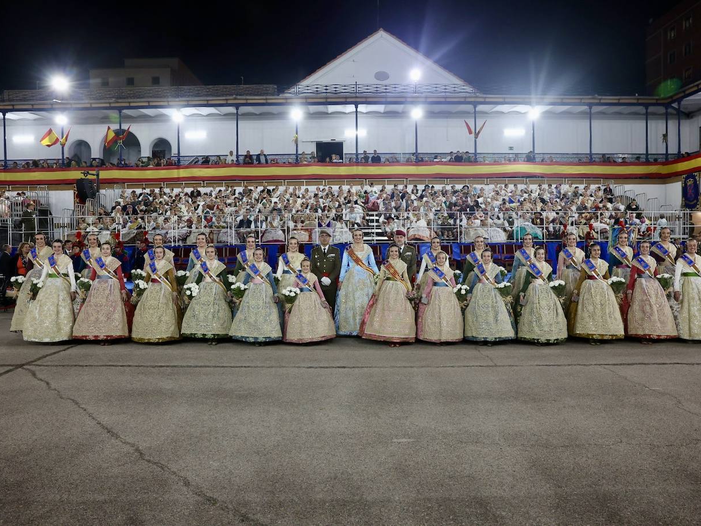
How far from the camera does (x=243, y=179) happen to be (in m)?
25.4

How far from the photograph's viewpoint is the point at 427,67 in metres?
29.5

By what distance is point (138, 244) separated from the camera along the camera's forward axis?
1552 centimetres

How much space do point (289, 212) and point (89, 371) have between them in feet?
38.8

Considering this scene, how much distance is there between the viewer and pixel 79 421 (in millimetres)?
4812

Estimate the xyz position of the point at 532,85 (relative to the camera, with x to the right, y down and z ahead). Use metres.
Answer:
(11.84, -11.51, 34.06)

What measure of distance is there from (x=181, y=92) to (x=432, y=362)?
30771mm

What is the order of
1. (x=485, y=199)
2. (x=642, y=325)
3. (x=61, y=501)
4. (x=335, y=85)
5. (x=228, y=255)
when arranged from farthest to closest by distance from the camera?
1. (x=335, y=85)
2. (x=485, y=199)
3. (x=228, y=255)
4. (x=642, y=325)
5. (x=61, y=501)

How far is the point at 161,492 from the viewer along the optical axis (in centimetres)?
342

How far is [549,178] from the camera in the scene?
2553 cm

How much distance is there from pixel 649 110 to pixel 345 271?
2615cm

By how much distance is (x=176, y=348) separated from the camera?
8430 millimetres

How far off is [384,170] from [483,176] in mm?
4741

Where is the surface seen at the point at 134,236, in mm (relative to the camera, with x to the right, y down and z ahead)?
(-6758, -818, 16688)

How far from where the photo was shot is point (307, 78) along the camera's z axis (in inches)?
1185

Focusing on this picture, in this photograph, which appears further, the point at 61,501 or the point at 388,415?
the point at 388,415

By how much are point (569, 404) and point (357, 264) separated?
5.05 metres

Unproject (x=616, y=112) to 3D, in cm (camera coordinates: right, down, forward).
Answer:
(1467, -830, 2874)

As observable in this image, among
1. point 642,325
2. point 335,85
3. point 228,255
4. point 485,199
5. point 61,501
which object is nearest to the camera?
point 61,501

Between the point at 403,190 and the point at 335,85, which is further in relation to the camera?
the point at 335,85

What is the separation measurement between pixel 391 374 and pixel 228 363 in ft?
7.46

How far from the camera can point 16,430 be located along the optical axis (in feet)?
15.0

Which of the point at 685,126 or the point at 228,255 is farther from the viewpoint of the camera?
the point at 685,126
